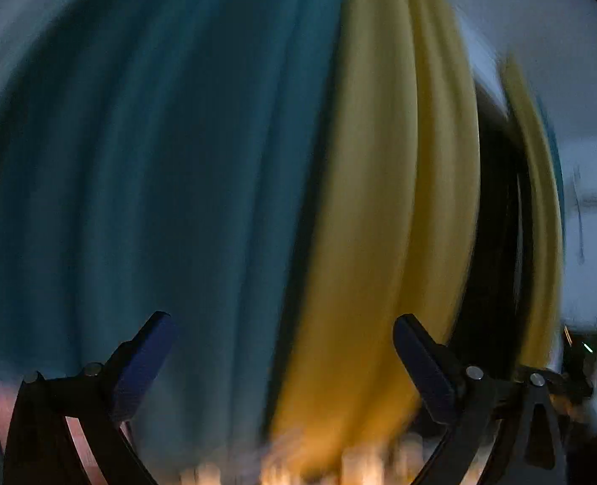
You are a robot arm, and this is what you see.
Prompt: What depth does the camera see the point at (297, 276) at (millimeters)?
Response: 421

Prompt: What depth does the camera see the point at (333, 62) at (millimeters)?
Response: 418

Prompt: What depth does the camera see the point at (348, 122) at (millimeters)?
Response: 410

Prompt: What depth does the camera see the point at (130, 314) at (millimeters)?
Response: 299

